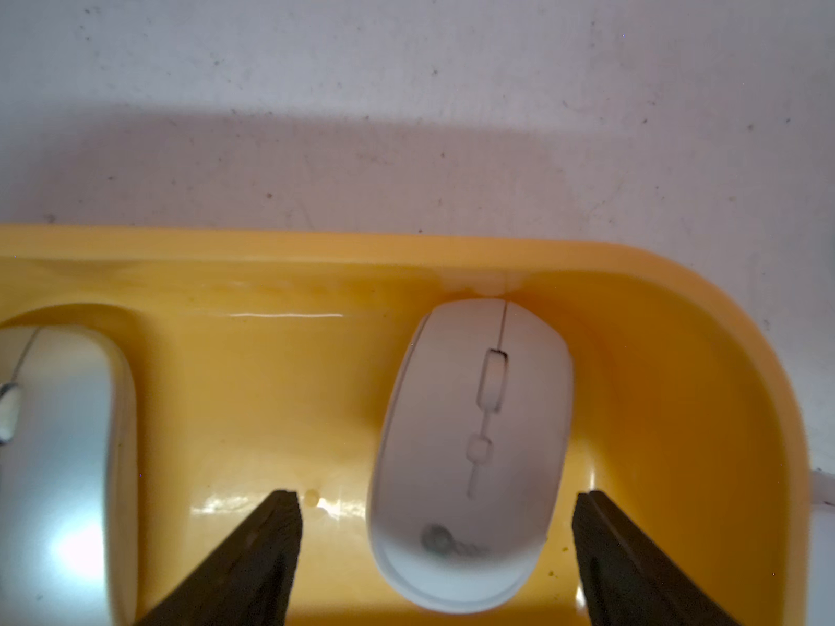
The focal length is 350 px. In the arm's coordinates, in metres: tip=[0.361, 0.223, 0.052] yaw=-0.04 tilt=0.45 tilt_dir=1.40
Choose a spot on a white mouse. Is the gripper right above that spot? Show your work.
White mouse: pixel (475, 433)
Where the gripper would land: (449, 512)
Gap right in the image ≈ 0.006 m
Gap up in the image ≈ 0.022 m
Image right, in the arm's axes = (cos(yaw), sin(yaw)) = (cos(-0.04), sin(-0.04)) = (0.999, -0.040)
Image up, in the arm's axes = (-sin(yaw), cos(yaw)) = (0.040, 0.999)
Move = gap right · image right + gap up · image up = 0.006 · (0.999, -0.040) + 0.022 · (0.040, 0.999) = (0.007, 0.022) m
Goal = tip + move = (0.361, 0.223) + (0.007, 0.022) = (0.368, 0.245) m
Distance to move = √(0.007² + 0.022²) = 0.023 m
Lined up (within 0.02 m)? 0.023 ≥ 0.02, so no
